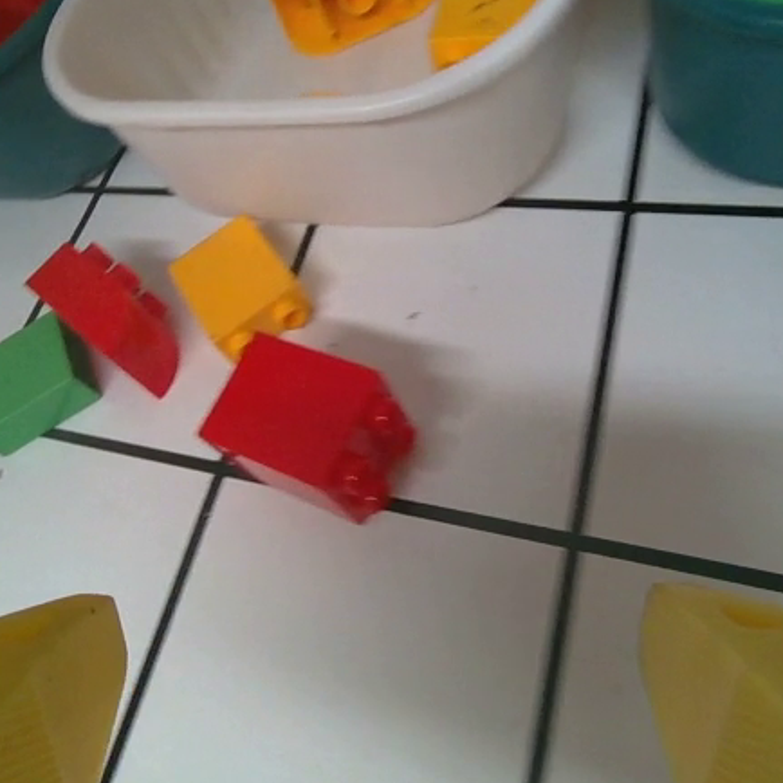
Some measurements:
Input: Keeping the green brick at column 26, row 381 where it is, which way must the yellow brick at column 240, row 284 be moved to reach it, right or left?
Output: Left
Input: if the gripper stays where it is, does the red sloped brick at column 110, row 314 have to go left to line up with it? Reply YES or NO.
Output: NO
